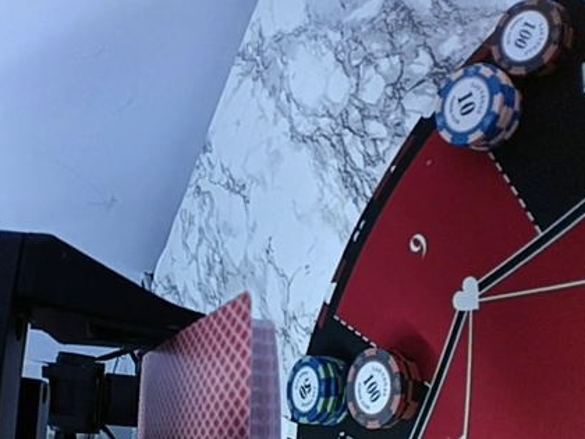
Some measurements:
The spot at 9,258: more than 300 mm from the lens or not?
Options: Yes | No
No

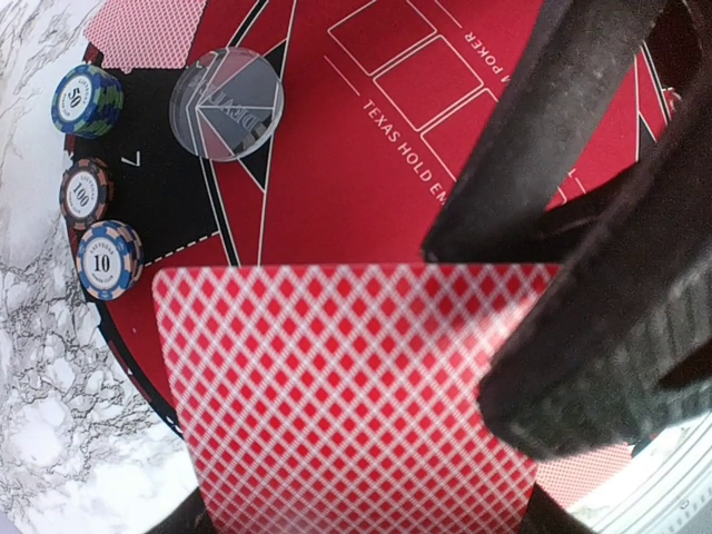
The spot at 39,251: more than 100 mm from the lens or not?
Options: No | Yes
Yes

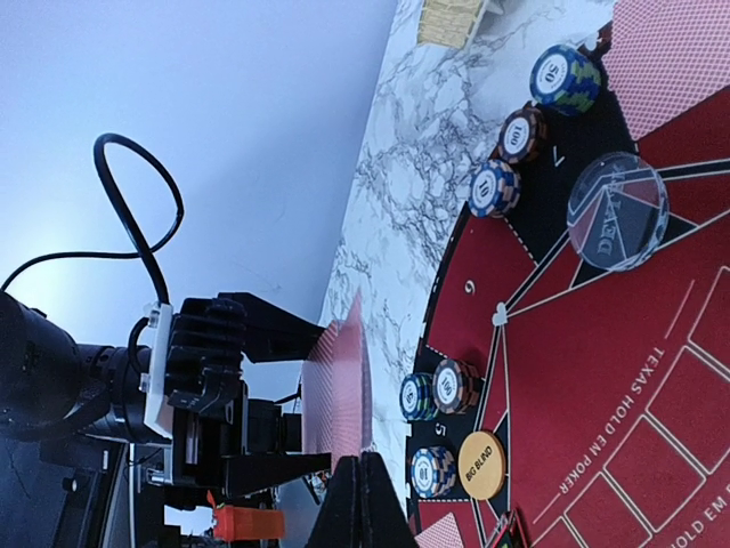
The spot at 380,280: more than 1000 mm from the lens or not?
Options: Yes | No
No

